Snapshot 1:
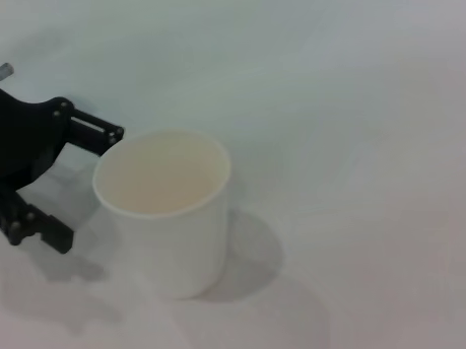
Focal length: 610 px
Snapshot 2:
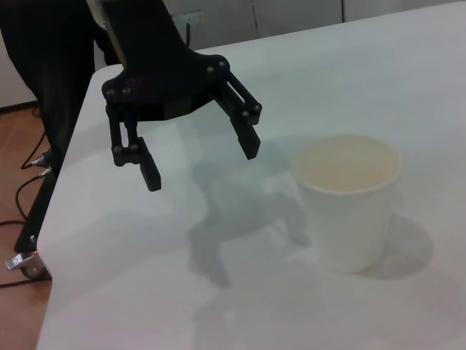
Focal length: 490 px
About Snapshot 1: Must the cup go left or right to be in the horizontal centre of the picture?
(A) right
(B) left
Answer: (A)
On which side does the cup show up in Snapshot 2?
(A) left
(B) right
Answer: (B)
